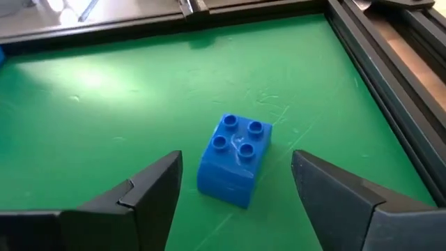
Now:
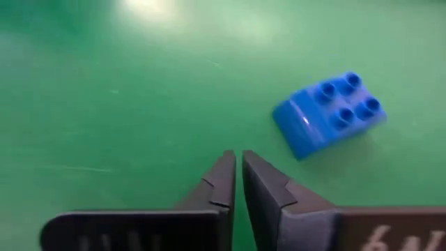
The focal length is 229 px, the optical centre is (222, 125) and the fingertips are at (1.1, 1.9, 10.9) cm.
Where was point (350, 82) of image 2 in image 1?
[228, 123]
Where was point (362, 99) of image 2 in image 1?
[247, 126]
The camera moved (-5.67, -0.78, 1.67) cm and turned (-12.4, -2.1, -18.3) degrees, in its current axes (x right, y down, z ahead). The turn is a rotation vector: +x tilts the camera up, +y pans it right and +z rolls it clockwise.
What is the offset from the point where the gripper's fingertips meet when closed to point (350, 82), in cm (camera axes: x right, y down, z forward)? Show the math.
Match in image 1: (228, 123)
Lens distortion: small
Without the rotation = (228, 123) rotated by (12.4, 2.1, 18.3) degrees = (245, 77)
Disparity in x = 245 - 350 = -105 px
Pixels from centre = 245 - 222 = 23 px
Depth = (focal length · move right - pixels from centre · move ahead) / disparity = (229 · (-5.67) - 23 · 1.67) / (-105) = (-1298.43 - 38.41) / (-105) = -1336.84 / (-105) = 12.7 cm
Right of the camera = (x - centre x) · depth / focal length = (350 - 222) · 12.7 / 229 = 7.1 cm
Down from the camera = (y - centre y) · depth / focal length = (82 - 125) · 12.7 / 229 = -2.4 cm
From the fingertips = (right, down, depth) - fingertips = (7.1, -2.4, 12.7) - (1.1, 1.9, 10.9) = (6.0, -4.3, 1.8) cm
Between the fingers? no
